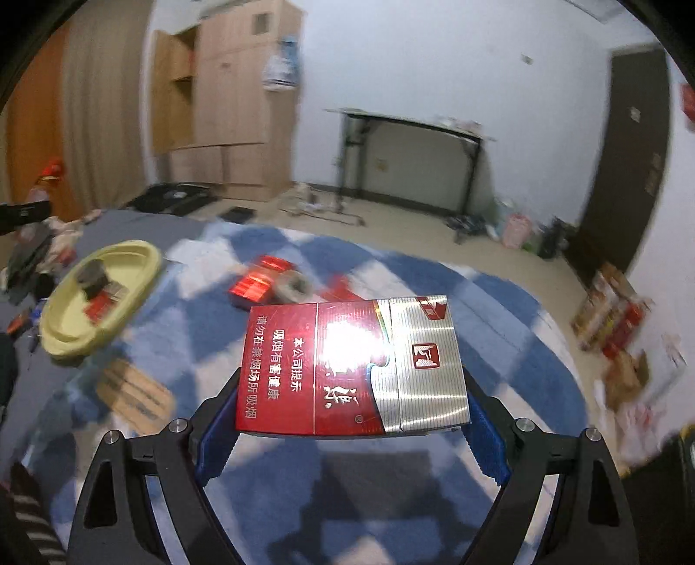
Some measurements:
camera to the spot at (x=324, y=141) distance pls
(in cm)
Around 194.4cm.
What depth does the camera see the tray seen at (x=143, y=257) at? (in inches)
Around 16.6in.
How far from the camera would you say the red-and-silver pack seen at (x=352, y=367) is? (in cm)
Around 9.4cm.
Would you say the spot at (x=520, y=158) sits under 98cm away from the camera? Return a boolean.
False
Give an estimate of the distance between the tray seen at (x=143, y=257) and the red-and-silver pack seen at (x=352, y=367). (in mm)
Around 542mm.
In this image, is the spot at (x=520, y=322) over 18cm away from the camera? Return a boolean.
True
